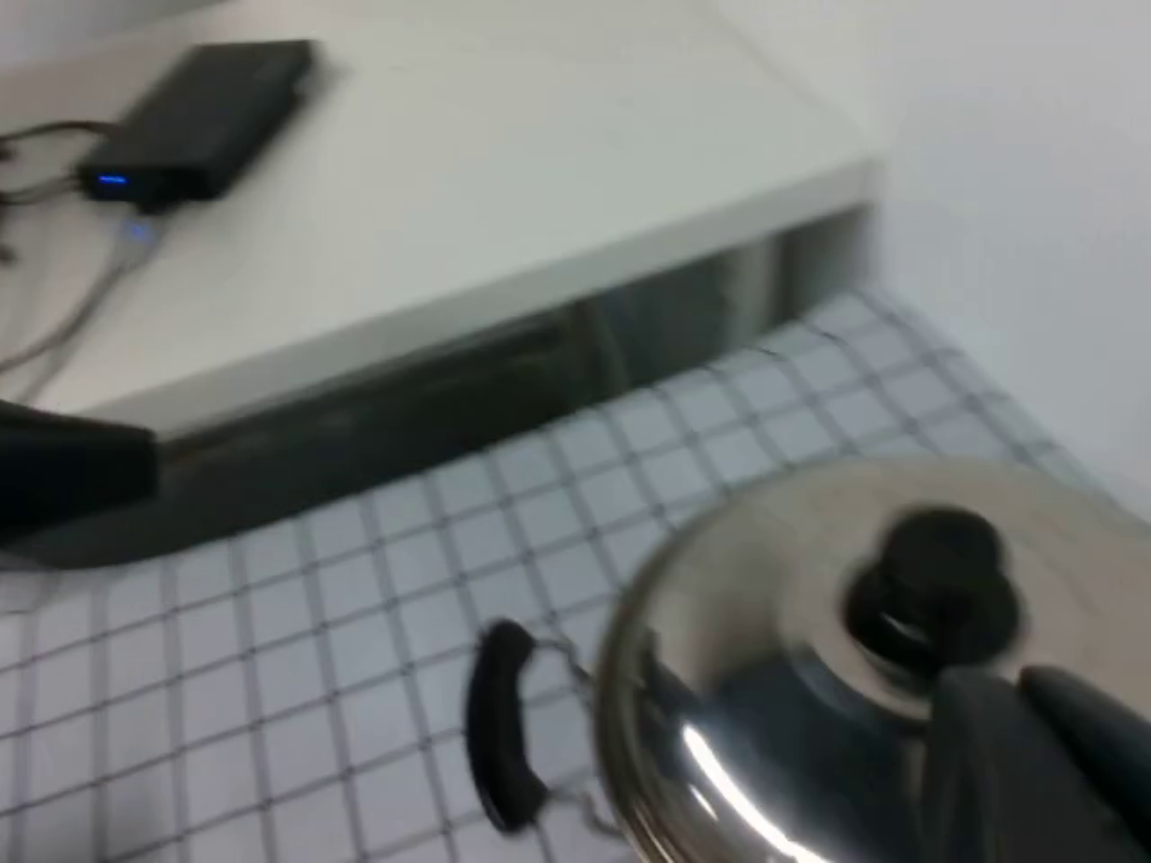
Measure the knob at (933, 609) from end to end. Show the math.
Physical span ~ 5.2 cm
Edges: (897, 664), (991, 526)
Span in the image = sqrt((991 - 897)**2 + (664 - 526)**2) = 167 px
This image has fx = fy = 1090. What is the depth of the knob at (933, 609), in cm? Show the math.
Depth = focal length * physical span / span in the image = 1090 * 5.2 / 167 = 33.9 cm
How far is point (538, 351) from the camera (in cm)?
183.1
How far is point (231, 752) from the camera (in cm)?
58.1
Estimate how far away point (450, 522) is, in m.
0.683
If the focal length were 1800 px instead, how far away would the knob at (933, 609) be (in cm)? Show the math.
Depth = focal length * physical span / span in the image = 1800 * 5.2 / 167 = 56.0 cm
